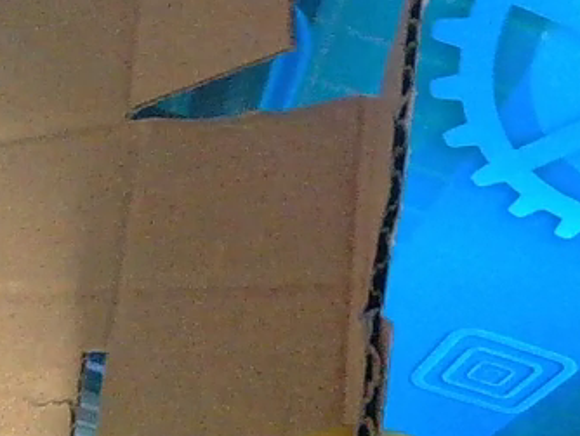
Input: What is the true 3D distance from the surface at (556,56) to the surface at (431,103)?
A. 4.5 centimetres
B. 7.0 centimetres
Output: B. 7.0 centimetres
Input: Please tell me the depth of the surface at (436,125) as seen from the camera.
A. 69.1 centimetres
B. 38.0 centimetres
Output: B. 38.0 centimetres
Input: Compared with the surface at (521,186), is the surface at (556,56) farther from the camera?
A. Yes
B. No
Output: B. No
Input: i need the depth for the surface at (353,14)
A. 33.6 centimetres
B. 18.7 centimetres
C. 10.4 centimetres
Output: A. 33.6 centimetres
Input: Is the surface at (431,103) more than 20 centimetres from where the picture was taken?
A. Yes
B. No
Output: A. Yes
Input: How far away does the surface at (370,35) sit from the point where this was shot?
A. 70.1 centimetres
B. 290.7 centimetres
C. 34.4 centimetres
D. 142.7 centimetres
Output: C. 34.4 centimetres
